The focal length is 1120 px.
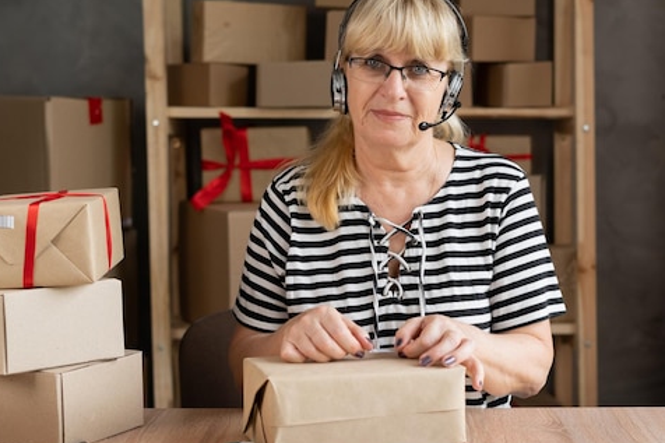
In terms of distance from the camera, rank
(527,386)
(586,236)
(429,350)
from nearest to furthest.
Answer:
(429,350)
(527,386)
(586,236)

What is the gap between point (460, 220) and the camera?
6.42 ft

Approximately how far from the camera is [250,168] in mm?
3074

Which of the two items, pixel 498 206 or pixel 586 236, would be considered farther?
pixel 586 236

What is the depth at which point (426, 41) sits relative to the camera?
186 centimetres

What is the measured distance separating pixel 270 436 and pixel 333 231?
62cm

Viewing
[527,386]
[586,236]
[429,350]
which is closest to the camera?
[429,350]

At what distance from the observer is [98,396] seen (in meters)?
1.57

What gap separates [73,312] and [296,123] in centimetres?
197

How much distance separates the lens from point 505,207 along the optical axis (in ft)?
6.41

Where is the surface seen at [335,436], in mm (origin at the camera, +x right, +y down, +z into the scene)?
(4, 272, 1413)

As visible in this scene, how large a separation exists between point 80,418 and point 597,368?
223cm

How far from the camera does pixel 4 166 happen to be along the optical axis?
2.95m

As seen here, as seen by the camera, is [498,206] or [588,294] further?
[588,294]

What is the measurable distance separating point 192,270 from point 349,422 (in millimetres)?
1726

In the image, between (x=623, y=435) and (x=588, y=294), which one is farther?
(x=588, y=294)

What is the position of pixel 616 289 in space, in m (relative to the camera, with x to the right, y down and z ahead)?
(0.90, 0.22, 3.53)

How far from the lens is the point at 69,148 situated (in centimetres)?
295

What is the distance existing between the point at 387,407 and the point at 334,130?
77 cm

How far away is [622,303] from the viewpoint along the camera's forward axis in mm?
3537

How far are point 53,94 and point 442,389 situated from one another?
2.32 meters

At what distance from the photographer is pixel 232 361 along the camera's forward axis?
6.54 feet

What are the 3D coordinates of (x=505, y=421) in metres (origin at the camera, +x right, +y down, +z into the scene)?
(0.25, 0.29, 1.65)
